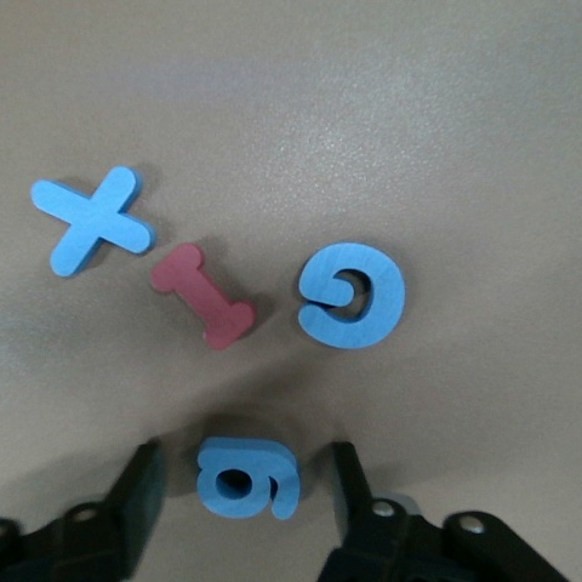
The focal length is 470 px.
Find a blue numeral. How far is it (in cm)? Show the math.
Pixel: (249, 478)
Edges: (197, 477), (299, 479)
Apparent size = √((299 - 197)² + (479 - 477)²) = 102 px
Real size ≈ 3.2 cm
Distance from the camera = focal length × real size / apparent size = 470 × 3.2 / 102 = 14.7 cm
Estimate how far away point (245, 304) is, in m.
0.137
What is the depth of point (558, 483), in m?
0.149
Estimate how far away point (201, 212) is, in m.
0.140
